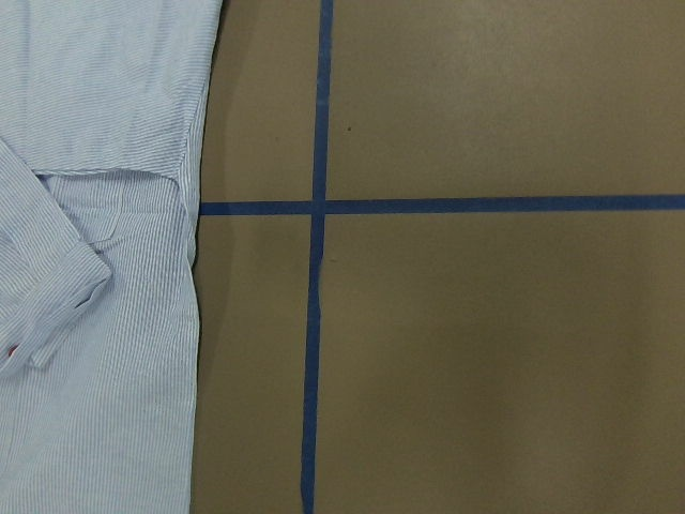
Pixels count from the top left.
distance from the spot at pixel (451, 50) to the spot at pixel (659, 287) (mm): 205
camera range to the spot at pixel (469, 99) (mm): 339
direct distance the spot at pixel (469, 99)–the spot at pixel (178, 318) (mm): 255
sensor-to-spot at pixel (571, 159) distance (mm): 321
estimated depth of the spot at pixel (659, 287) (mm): 302
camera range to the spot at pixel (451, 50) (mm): 345
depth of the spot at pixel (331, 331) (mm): 337
